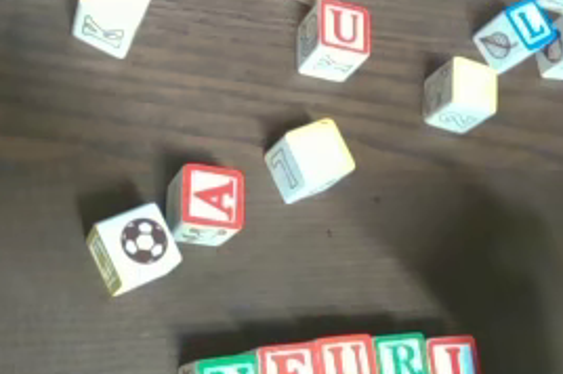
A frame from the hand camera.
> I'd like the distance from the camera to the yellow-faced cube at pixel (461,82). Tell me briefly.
Along the camera's viewing axis, the yellow-faced cube at pixel (461,82) is 0.385 meters out.
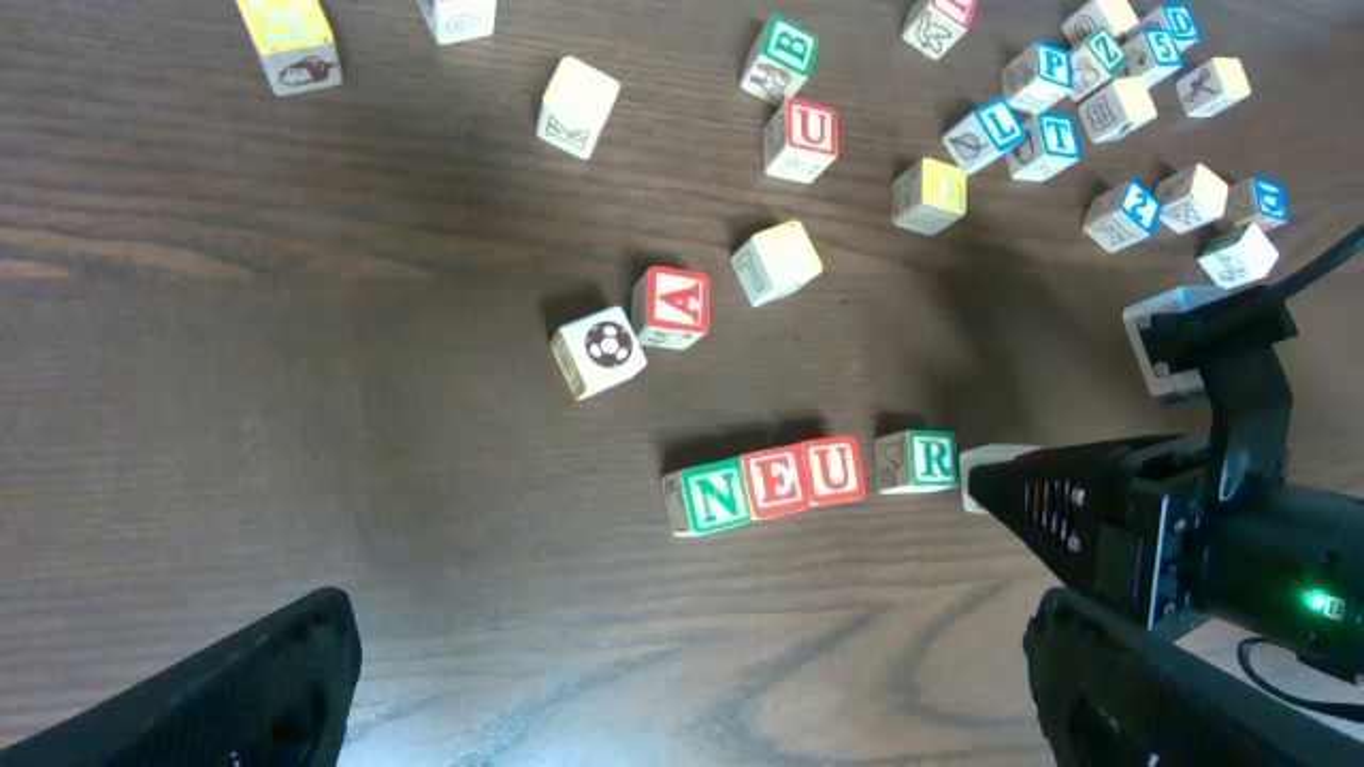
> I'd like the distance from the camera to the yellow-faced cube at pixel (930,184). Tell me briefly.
Along the camera's viewing axis, the yellow-faced cube at pixel (930,184) is 0.385 meters out.
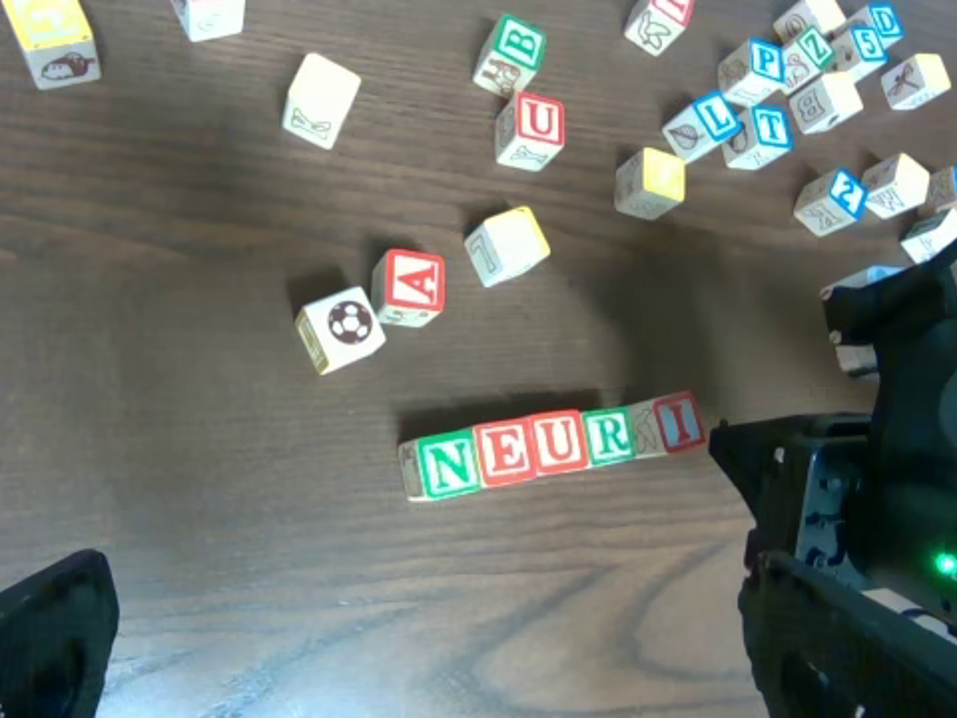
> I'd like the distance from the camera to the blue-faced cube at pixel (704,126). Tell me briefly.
Along the camera's viewing axis, the blue-faced cube at pixel (704,126) is 0.412 meters out.
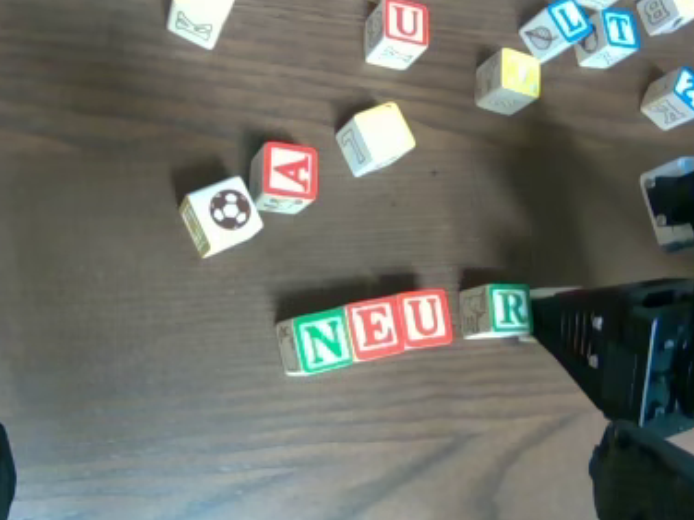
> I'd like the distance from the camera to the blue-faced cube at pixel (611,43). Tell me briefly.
Along the camera's viewing axis, the blue-faced cube at pixel (611,43) is 0.425 meters out.
